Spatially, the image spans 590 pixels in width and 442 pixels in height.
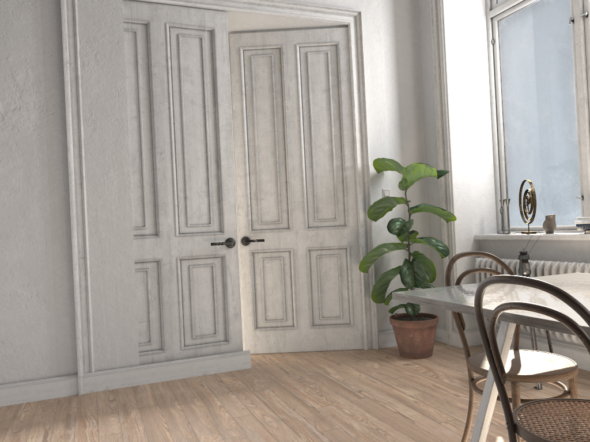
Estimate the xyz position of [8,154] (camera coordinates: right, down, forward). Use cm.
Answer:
(-192, -48, 343)

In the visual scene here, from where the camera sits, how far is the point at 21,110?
3.46 metres

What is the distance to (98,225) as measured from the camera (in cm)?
363

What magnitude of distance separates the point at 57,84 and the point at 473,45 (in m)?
3.39

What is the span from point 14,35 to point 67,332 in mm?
2060

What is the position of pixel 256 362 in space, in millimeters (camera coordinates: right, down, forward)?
(-311, 1116, 4142)

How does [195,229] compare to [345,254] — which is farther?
[345,254]

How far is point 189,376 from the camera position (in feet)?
12.5

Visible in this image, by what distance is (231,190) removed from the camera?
4.02 meters

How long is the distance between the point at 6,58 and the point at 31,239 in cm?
123

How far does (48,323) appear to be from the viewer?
3494 mm

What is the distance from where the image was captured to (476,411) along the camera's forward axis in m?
2.86

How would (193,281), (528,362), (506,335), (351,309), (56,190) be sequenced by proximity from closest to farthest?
1. (506,335)
2. (528,362)
3. (56,190)
4. (193,281)
5. (351,309)

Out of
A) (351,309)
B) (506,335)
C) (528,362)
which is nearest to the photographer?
(506,335)

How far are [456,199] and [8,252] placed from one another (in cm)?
345

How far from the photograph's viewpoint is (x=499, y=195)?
14.7ft

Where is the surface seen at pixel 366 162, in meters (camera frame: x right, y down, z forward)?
(0.62, -0.54, 4.42)

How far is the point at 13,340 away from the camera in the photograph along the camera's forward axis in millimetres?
3413

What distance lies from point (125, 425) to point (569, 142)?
11.9 feet

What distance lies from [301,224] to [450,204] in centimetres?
129

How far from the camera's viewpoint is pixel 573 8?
3727 mm

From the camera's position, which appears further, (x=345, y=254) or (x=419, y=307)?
(x=345, y=254)

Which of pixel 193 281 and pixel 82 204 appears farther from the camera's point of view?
pixel 193 281
